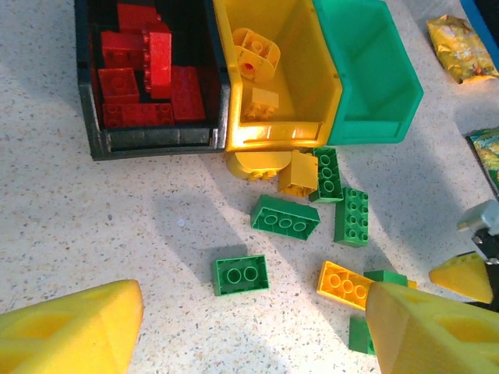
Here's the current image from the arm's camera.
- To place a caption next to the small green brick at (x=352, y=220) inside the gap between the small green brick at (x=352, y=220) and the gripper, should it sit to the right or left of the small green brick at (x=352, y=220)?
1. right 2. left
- 2.
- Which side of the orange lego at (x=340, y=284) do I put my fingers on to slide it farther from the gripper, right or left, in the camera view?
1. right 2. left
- 2.
